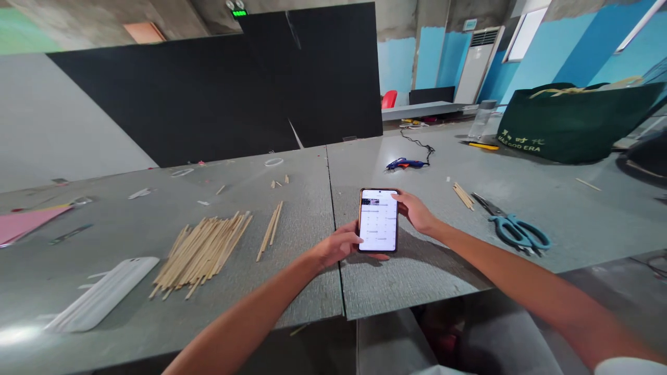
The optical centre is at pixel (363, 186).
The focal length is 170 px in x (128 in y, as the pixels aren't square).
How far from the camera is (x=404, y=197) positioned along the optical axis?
0.312 metres

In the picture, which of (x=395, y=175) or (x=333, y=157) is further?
(x=333, y=157)

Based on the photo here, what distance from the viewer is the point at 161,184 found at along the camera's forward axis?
744 mm

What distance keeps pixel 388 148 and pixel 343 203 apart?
18.18 inches

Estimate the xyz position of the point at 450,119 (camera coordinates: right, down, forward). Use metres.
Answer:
(0.585, -0.599, 1.138)

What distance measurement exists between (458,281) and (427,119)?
1.191 meters

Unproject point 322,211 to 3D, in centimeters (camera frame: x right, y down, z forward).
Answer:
(-11.7, 9.6, 48.9)

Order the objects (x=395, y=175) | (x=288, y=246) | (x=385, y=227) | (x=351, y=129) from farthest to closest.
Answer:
(x=351, y=129), (x=395, y=175), (x=288, y=246), (x=385, y=227)

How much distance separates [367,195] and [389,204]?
50 mm

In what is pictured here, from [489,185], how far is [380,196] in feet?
1.301

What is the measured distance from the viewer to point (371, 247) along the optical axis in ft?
1.072

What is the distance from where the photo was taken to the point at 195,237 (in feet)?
1.462

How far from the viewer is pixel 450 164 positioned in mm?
648

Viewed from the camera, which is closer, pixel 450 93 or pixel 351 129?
pixel 351 129

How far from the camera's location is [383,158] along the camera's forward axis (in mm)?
729

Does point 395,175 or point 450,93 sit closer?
point 395,175

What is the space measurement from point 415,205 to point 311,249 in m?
0.212

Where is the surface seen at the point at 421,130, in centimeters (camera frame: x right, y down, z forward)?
(33.8, -43.2, 98.0)

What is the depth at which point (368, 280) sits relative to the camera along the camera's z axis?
317mm

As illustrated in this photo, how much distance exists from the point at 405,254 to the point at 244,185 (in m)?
0.664

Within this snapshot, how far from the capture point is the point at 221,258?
39.1 cm

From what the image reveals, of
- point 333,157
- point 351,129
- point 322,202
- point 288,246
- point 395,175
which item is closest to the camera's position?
point 288,246

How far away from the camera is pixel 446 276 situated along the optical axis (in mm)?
309
